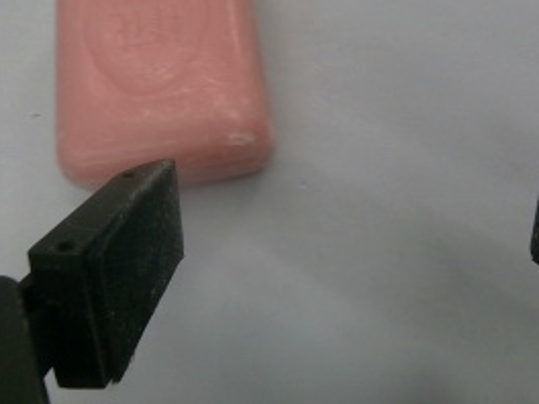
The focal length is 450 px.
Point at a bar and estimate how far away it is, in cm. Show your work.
Pixel: (158, 45)
Endpoints: (58, 66), (257, 41)
Apparent span = √((257 - 58)² + (66 - 41)²) = 201 px
Real span ≈ 5.0 cm
Distance from the camera = focal length × real span / apparent span = 450 × 5.0 / 201 = 11.2 cm
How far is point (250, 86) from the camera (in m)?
0.110
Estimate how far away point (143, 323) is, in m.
0.077
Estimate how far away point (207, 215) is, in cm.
12.6
